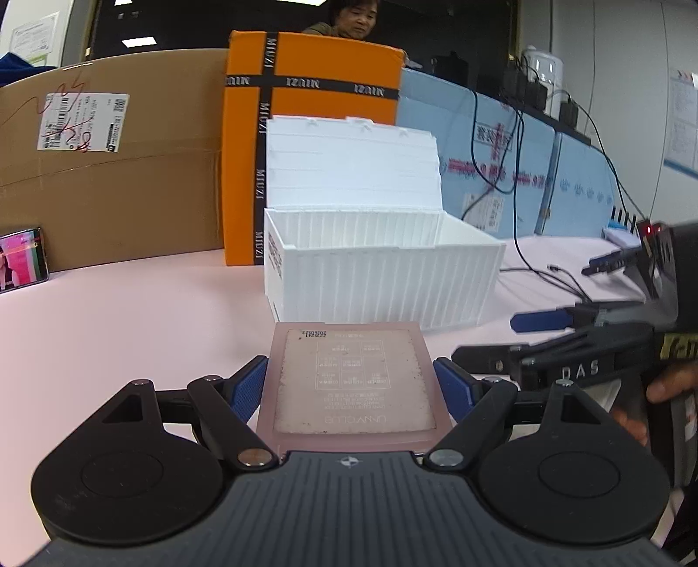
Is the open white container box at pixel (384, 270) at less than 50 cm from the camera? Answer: yes
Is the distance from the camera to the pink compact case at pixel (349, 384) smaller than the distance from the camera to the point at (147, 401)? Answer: no
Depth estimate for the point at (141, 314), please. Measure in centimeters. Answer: 28.1
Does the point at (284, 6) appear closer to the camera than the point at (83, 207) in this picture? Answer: no
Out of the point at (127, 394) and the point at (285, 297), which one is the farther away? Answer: point at (285, 297)
